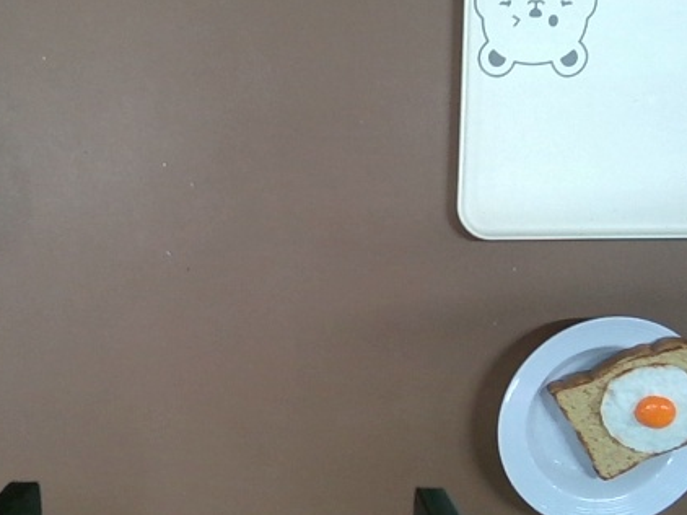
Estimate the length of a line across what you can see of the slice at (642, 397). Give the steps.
Physical span ≈ 9.8 cm
Edge pixels: (622, 353), (667, 450)
Apparent span = √((667 − 622)² + (450 − 353)²) = 107 px
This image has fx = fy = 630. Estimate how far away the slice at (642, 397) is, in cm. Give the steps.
Depth = focal length × physical span ÷ apparent span = 630 × 9.8 ÷ 107 = 57.7 cm
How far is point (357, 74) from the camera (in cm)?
59.7
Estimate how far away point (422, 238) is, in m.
0.621
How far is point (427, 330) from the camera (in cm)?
63.5
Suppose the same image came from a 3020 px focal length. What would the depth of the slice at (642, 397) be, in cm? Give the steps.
Depth = focal length × physical span ÷ apparent span = 3020 × 9.8 ÷ 107 = 276.6 cm
